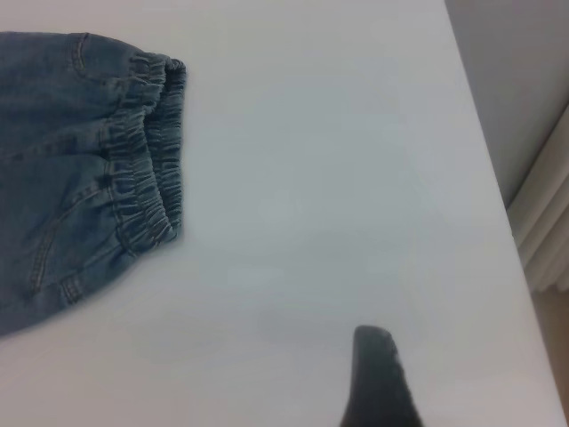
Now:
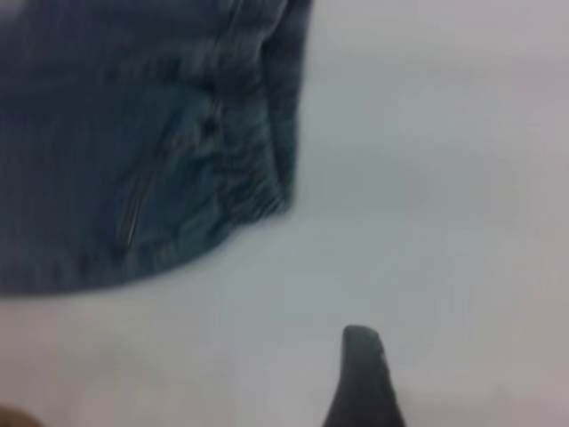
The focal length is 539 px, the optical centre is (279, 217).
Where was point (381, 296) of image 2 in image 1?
[267, 288]
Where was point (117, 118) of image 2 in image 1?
[22, 188]
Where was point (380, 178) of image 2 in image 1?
[253, 200]
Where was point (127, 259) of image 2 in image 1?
[36, 298]
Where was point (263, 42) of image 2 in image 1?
[145, 117]
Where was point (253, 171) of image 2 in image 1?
[146, 209]
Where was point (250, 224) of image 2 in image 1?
[148, 252]
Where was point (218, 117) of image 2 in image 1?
[111, 173]
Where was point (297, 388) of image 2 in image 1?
[203, 378]
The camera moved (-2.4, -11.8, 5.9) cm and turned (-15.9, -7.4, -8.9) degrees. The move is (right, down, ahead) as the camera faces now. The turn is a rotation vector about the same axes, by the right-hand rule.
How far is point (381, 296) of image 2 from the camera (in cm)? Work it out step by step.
Same point in image 1: (267, 288)
Lens distortion: small
Corrected for the turn = (267, 288) rotated by (15.9, 7.4, 8.9) degrees = (338, 141)
Shift in y = 141 - 296 = -155 px
Pixels from centre = 141 - 217 = -76 px
Depth = (focal length * move down - pixels from centre * move ahead) / shift = (539 * (-11.8) - (-76) * 5.9) / (-155) = (-6360.2 - (-448.4)) / (-155) = -5911.8 / (-155) = 38.1 cm
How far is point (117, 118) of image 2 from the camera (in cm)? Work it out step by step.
Same point in image 1: (22, 188)
Lens distortion: small
Corrected for the turn = (22, 188) rotated by (15.9, 7.4, 8.9) degrees = (109, 2)
Shift in y = 2 - 118 = -116 px
Pixels from centre = 2 - 217 = -215 px
Depth = (focal length * move down - pixels from centre * move ahead) / shift = (539 * (-11.8) - (-215) * 5.9) / (-116) = (-6360.2 - (-1268.5)) / (-116) = -5091.7 / (-116) = 43.9 cm
